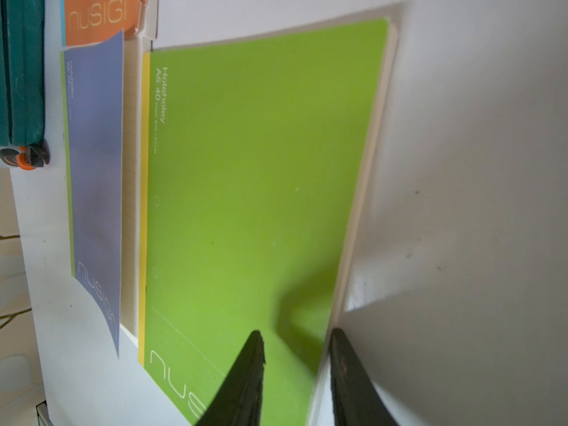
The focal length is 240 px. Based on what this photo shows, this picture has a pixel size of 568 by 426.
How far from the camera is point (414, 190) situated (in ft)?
0.247

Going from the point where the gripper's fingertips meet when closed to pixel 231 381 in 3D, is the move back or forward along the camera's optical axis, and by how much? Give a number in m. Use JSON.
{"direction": "back", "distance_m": 0.025}

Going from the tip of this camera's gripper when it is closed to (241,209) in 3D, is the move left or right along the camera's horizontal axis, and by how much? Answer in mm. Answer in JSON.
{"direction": "left", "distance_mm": 22}

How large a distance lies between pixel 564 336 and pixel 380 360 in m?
0.051

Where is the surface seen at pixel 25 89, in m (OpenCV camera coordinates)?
(-0.288, -0.129, 0.272)

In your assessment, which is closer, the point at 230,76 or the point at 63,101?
the point at 230,76

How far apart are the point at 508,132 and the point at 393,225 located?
38mm

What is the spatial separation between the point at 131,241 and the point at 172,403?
0.110m

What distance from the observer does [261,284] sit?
0.110 meters

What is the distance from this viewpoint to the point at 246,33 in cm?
10.2

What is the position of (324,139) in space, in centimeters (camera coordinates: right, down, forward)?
(1.5, -2.5, 8.6)

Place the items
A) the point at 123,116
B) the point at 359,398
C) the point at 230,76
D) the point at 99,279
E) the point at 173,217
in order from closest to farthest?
the point at 359,398
the point at 230,76
the point at 173,217
the point at 123,116
the point at 99,279

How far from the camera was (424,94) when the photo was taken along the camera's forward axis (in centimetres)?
7.1

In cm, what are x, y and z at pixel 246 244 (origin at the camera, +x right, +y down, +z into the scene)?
(-1.7, 1.3, 11.2)

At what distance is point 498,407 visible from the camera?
0.229 ft

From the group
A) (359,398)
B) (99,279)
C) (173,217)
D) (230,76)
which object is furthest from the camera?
(99,279)

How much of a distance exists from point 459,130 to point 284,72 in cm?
6.3

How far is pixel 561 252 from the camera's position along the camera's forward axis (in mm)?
59

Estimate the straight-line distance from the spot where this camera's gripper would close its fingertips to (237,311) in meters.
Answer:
0.036

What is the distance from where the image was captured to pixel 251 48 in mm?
100

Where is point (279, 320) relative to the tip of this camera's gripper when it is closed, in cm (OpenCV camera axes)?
(-0.5, -0.5, 1.2)

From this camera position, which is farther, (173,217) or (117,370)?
(117,370)

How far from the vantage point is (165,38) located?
0.437 ft

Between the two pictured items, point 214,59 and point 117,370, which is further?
point 117,370

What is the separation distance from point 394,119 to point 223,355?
5.28 inches

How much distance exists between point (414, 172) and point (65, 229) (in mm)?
340

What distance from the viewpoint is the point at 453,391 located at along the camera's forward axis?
7.6 centimetres
